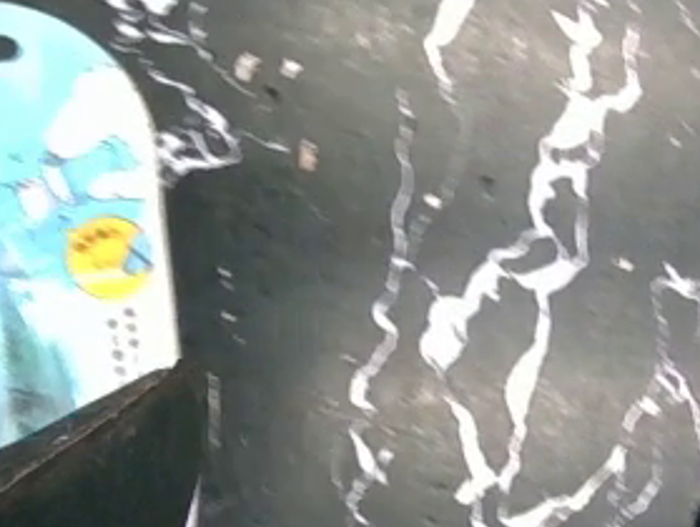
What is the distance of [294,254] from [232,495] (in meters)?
0.071

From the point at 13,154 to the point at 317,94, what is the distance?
79 mm

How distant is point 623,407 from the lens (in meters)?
0.292

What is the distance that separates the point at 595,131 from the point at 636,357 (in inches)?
2.73

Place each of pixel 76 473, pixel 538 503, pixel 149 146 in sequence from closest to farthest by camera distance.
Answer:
pixel 76 473 < pixel 149 146 < pixel 538 503

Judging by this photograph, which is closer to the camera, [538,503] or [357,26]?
[357,26]

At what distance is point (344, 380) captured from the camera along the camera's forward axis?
28.5 cm

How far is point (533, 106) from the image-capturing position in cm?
27.8

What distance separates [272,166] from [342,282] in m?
0.037

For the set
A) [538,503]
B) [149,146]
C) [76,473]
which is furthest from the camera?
[538,503]

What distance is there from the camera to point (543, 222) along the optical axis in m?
0.283

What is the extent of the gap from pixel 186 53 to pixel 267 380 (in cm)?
9.1

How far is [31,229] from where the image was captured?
27.1 centimetres

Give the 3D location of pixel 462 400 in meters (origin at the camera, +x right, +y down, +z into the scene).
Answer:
(0.034, 0.040, 0.288)

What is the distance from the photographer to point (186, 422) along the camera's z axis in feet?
0.482

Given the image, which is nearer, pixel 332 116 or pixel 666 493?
pixel 332 116

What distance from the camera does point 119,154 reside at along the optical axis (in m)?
0.271

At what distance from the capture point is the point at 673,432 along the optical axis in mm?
294

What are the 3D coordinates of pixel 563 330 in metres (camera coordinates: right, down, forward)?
(0.063, 0.020, 0.287)

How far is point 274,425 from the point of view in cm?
28.5

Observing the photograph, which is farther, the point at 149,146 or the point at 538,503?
the point at 538,503

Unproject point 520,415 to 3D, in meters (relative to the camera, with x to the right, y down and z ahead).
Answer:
(0.051, 0.045, 0.290)

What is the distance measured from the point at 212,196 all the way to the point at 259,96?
0.030 m
